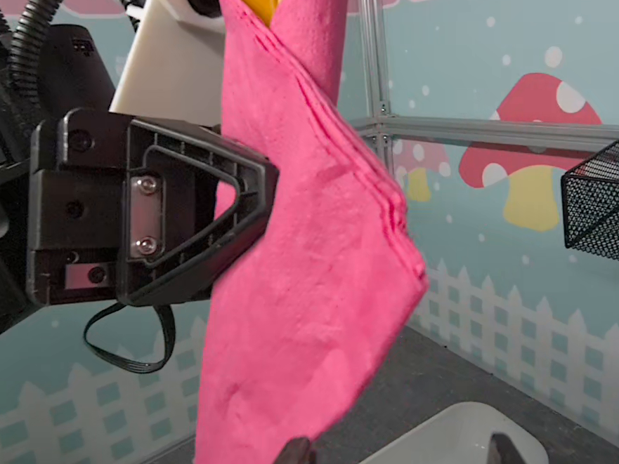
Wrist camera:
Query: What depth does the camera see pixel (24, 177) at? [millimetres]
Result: 276 millimetres.
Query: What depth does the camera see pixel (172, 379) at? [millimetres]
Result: 893 millimetres.
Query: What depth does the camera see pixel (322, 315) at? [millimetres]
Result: 113 millimetres.
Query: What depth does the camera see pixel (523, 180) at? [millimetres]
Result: 714 millimetres.
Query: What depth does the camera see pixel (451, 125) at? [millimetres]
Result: 796 millimetres.
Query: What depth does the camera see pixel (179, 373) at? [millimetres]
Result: 895 millimetres.
